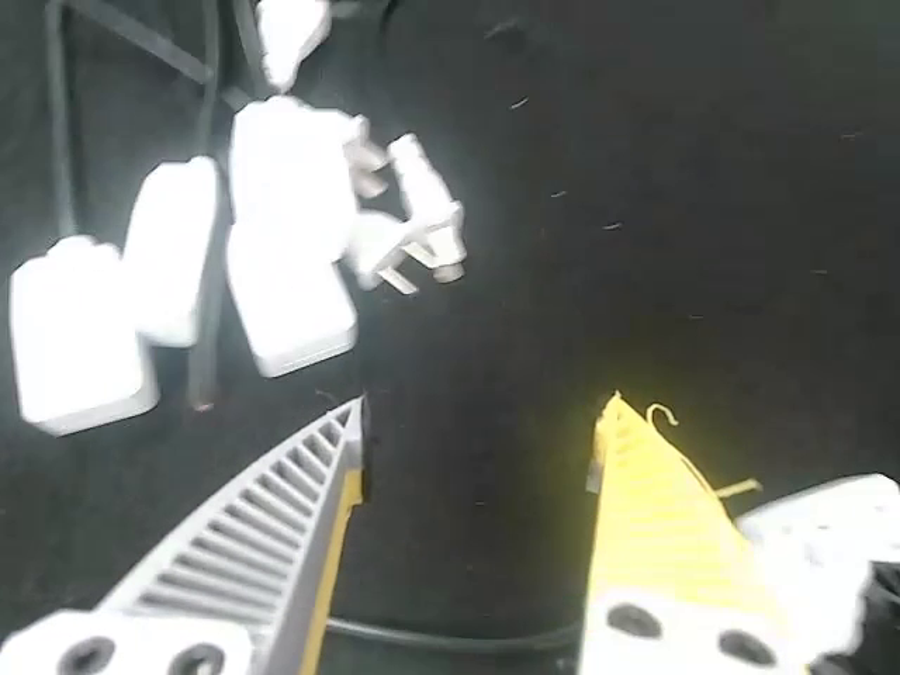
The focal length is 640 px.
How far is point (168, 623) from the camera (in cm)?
7.2
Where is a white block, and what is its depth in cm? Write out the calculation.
Location: (79, 355)
Endpoints: (48, 255), (96, 425)
Apparent size = √((96 − 48)² + (425 − 255)²) = 177 px
True size ≈ 5.2 cm
Depth = focal length × true size / apparent size = 640 × 5.2 / 177 = 18.8 cm
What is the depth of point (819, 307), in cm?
24.5
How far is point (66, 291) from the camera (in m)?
0.183
